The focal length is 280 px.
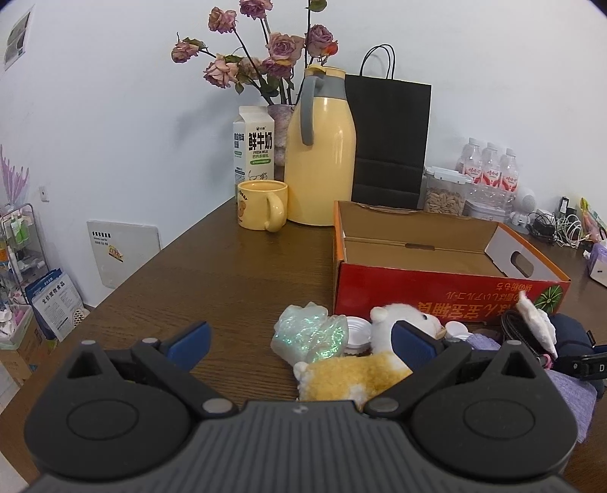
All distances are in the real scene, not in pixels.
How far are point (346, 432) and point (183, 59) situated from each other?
2.410 feet

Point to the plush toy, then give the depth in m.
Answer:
(352, 373), 0.167 m

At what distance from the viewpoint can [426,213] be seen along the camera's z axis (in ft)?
1.501

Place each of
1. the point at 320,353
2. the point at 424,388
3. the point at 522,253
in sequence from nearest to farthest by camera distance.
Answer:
the point at 424,388
the point at 320,353
the point at 522,253

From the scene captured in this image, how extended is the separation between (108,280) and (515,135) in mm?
1639

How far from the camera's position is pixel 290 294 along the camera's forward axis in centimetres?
34.2

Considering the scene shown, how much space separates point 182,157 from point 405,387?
2.956 ft

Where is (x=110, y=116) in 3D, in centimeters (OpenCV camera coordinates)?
(-69.2, -49.4, 76.5)

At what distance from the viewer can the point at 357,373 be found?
0.549ft

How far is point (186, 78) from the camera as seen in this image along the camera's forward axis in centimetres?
69.0

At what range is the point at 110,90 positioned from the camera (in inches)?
28.35

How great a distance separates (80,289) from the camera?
1.168 meters

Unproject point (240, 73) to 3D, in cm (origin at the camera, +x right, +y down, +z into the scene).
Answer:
(-13.7, -40.1, 52.8)

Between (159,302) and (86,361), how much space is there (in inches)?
10.02

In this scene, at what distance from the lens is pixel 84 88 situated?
0.721 meters

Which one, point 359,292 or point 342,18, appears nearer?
point 359,292

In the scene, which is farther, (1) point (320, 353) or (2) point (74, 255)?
(2) point (74, 255)

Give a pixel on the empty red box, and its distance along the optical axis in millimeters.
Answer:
(436, 280), 260 millimeters

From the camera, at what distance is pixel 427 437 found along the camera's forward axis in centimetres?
4.6
